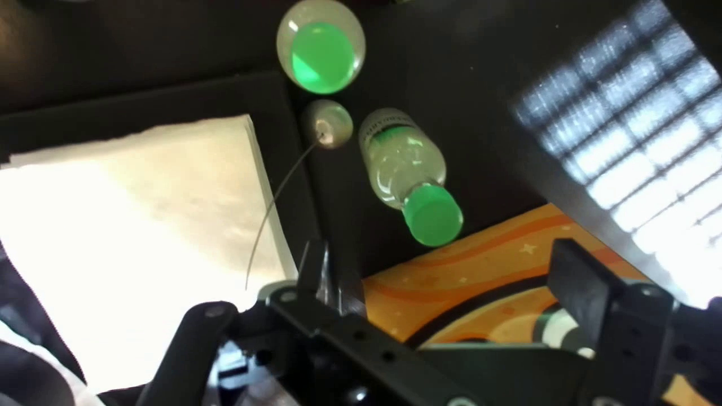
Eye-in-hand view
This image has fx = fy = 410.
Between the lid at column 432, row 212 and the bottle at column 402, row 155, the greater distance from the camera belongs to the bottle.
distance from the bottle at column 402, row 155 to the lid at column 432, row 212 is roughly 6 cm
